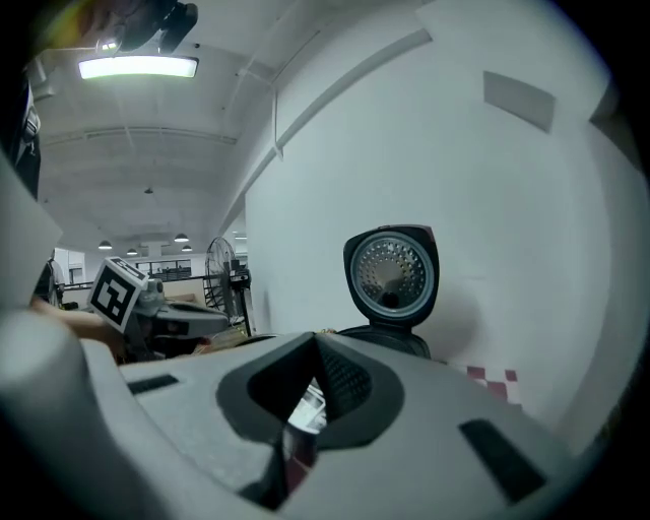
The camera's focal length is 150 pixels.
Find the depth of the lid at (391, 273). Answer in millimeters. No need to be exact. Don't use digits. Three hundred eighty-three millimetres.
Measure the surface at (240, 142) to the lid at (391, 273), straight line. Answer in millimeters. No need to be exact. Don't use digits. Two thousand nine hundred one millimetres.
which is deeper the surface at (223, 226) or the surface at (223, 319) The surface at (223, 226).
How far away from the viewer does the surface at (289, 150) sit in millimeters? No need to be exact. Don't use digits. One thousand twenty-eight millimetres.
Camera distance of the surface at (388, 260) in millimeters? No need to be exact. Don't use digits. Three hundred eighty-two millimetres.
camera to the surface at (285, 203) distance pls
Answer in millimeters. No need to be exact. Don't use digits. One thousand eighty-nine millimetres.
